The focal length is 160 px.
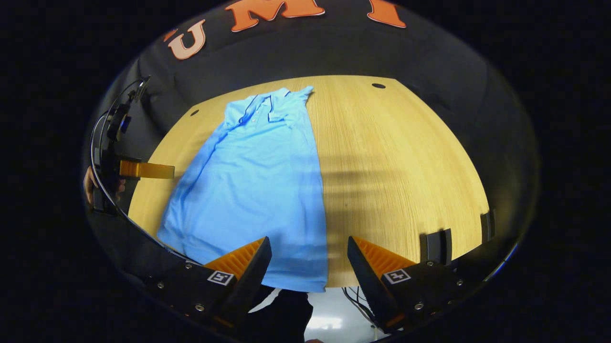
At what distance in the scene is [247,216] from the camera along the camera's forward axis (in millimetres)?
208

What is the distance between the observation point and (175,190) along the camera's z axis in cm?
24.3

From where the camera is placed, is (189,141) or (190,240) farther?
(189,141)

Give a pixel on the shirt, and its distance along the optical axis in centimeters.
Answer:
[258, 181], 24.2 centimeters

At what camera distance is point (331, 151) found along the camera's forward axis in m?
0.261

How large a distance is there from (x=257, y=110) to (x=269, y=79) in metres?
0.337

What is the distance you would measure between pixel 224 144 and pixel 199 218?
194 mm

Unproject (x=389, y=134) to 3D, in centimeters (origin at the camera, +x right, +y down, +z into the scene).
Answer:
(16.8, -9.5, 26.8)

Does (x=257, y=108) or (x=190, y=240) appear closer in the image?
(x=190, y=240)

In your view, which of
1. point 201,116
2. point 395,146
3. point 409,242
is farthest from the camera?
point 201,116

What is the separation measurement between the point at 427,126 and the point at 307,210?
0.358 metres

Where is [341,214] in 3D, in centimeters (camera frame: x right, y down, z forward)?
(4.7, 6.0, 19.6)

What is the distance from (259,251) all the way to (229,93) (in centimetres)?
78.4

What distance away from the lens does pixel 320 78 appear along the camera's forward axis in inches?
20.07

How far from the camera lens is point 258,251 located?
112mm

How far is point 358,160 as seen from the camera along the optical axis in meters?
0.242

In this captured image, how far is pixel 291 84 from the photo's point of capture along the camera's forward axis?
0.502 meters

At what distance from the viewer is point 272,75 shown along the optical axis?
52.9 cm
